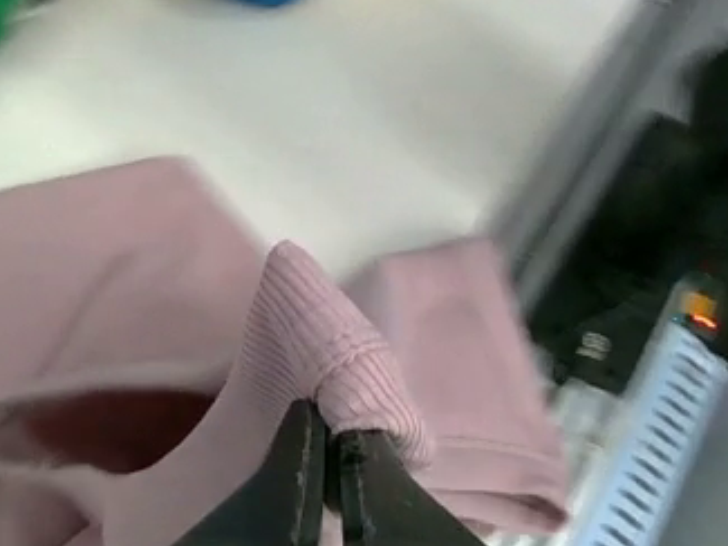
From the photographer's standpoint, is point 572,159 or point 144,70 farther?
point 572,159

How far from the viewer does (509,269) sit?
48.7cm

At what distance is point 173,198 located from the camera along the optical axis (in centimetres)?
42.8

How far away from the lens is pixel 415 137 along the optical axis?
50.1 cm

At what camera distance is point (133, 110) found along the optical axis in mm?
440

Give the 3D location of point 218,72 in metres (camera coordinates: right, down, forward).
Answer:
(-0.077, -0.106, 0.469)

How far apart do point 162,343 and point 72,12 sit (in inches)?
7.28

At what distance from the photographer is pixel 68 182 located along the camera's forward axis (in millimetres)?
412

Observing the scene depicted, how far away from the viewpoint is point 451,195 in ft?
1.62

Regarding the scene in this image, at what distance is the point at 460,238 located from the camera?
47.7cm

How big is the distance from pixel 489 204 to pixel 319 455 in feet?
1.29

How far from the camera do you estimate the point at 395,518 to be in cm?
9.4

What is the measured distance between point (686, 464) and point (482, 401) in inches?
5.75

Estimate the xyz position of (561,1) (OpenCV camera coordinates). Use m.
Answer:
(0.132, -0.182, 0.596)

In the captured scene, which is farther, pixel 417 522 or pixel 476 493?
pixel 476 493

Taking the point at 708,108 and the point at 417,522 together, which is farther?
the point at 708,108

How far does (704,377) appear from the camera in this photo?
1.667ft

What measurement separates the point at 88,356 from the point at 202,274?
0.07 m

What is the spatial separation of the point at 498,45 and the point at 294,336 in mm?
443

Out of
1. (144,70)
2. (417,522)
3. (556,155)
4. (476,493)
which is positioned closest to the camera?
(417,522)

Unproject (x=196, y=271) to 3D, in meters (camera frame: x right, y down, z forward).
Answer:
(-0.080, 0.000, 0.415)

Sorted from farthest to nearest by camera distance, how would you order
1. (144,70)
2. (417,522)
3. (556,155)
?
(556,155), (144,70), (417,522)

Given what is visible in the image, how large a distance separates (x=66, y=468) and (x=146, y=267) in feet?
0.35
